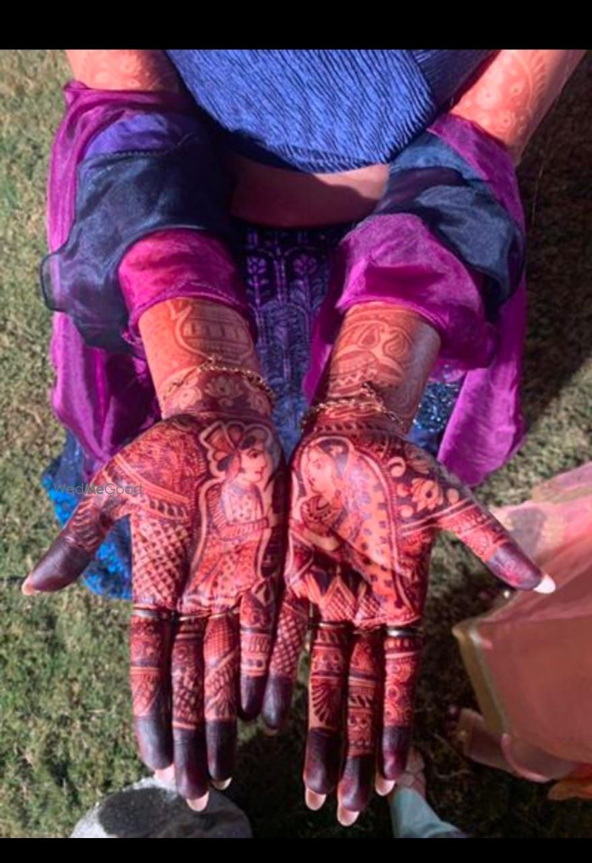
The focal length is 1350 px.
<question>Please tell me the depth of the gold chain bracelet at pixel column 227, row 369 as seen from the camera. Measure in inches.</question>
<answer>29.4</answer>
<question>Find out if the spot at column 106, row 292 is farther than 20 inches from the camera</question>
<answer>Yes.</answer>
<question>Depth estimate for the spot at column 336, row 60, please. Measure in inches.</question>
<answer>30.0</answer>
<question>What is the depth value of the spot at column 122, row 499? Measure in inches.</question>
<answer>27.8</answer>
<question>How far would I have to move to get from the spot at column 122, row 499 to the gold chain bracelet at pixel column 227, row 369 in a straight line? Measure in inches.</question>
<answer>3.8</answer>
<question>What is the depth value of the spot at column 387, row 47? Measure in inches.</question>
<answer>29.6</answer>
<question>What's the distance between the spot at column 387, row 47 and the spot at column 106, row 292? Measure in inches.</question>
<answer>8.3</answer>
